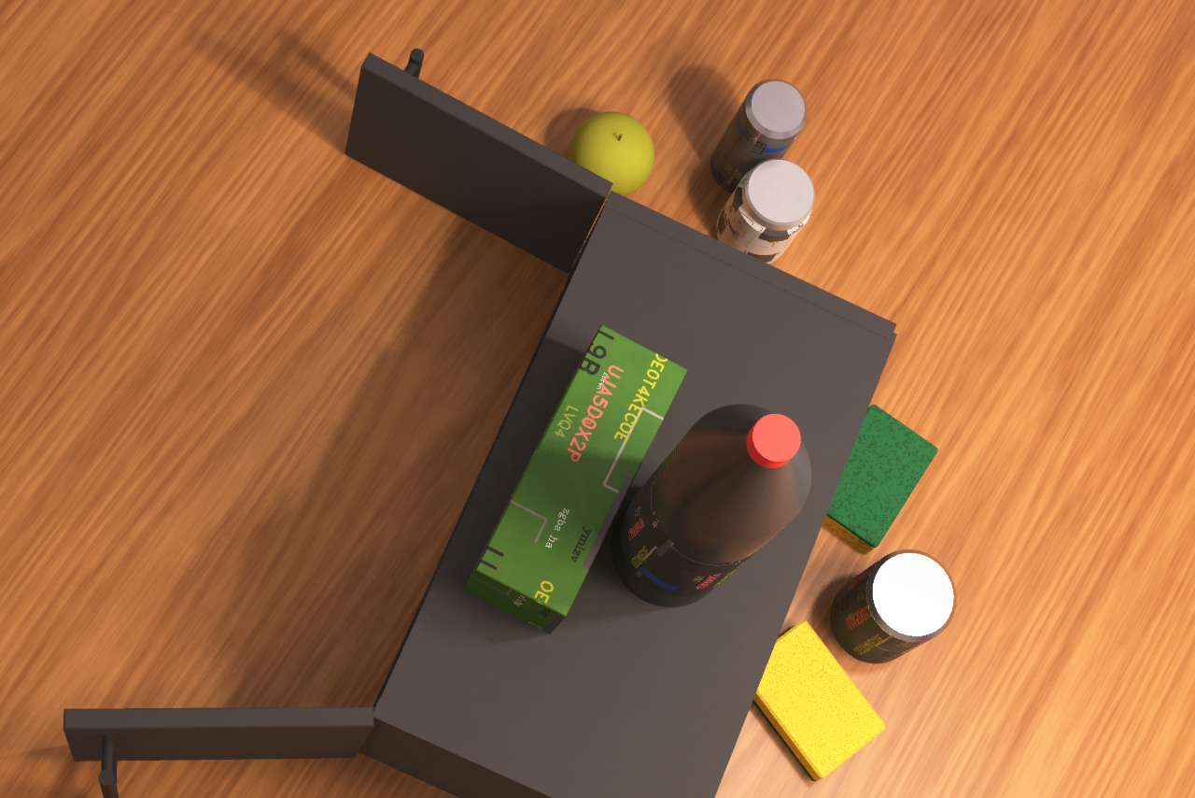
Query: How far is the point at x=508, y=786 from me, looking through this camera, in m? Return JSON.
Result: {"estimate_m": 1.59}
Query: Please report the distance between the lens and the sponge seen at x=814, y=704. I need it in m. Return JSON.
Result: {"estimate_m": 1.78}
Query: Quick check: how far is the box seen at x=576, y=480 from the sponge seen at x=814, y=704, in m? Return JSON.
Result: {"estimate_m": 0.34}
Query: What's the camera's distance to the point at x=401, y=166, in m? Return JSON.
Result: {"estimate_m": 1.83}
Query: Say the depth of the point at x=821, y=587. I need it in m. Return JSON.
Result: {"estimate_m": 1.83}
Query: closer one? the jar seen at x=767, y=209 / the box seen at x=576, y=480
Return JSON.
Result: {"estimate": "box"}
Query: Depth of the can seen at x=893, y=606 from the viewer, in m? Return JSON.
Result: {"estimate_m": 1.72}
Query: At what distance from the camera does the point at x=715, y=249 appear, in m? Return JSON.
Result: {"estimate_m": 1.71}
